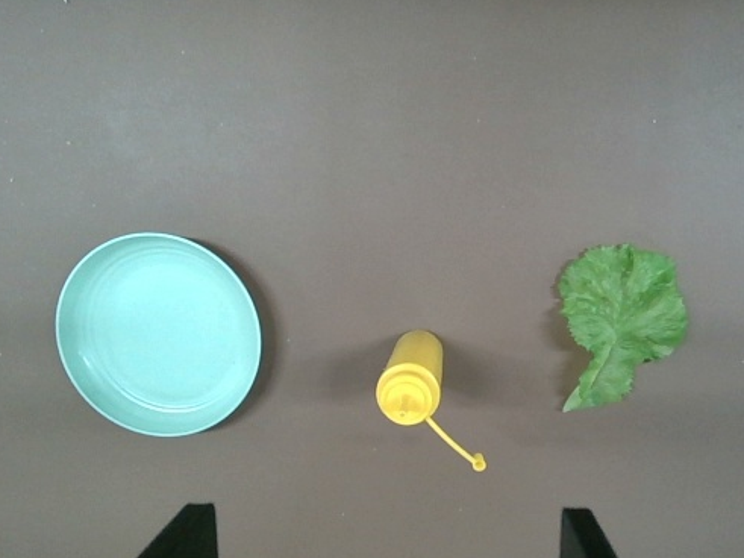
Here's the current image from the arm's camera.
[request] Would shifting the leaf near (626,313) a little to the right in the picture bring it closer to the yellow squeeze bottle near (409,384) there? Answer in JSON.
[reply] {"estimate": "no"}
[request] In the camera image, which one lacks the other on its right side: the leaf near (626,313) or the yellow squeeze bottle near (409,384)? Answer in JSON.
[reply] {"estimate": "the leaf"}
